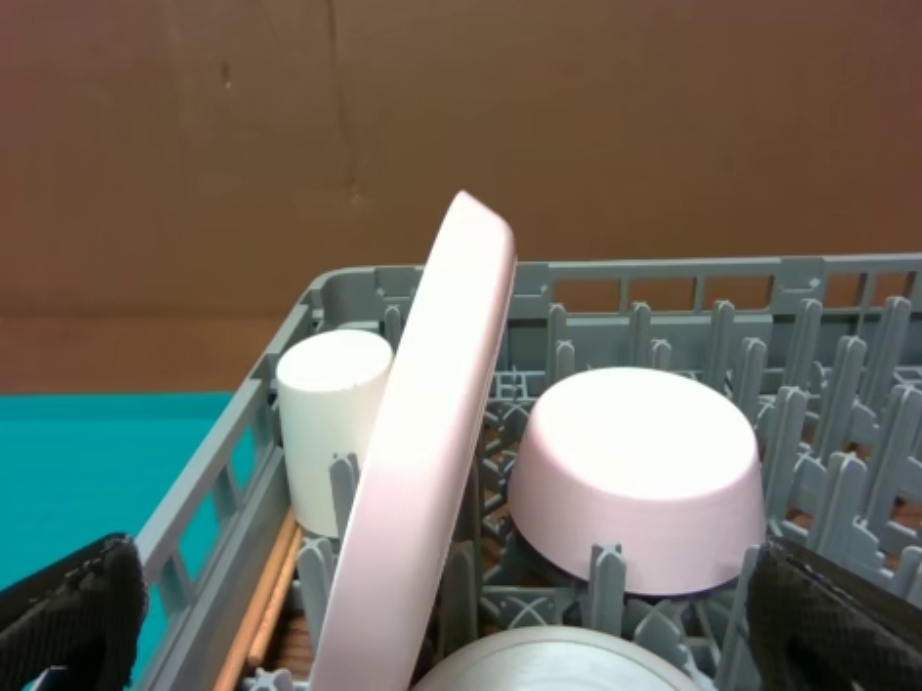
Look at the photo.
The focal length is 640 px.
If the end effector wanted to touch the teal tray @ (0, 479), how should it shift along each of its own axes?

Left by 0.298 m / down by 0.189 m / forward by 0.268 m.

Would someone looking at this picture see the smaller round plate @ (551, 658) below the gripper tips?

Yes.

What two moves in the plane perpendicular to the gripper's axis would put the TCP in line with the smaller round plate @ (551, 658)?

Right by 0.030 m / down by 0.084 m.

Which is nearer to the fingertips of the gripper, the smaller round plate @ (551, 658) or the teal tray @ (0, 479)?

The smaller round plate.

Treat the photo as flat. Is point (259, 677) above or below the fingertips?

Below.

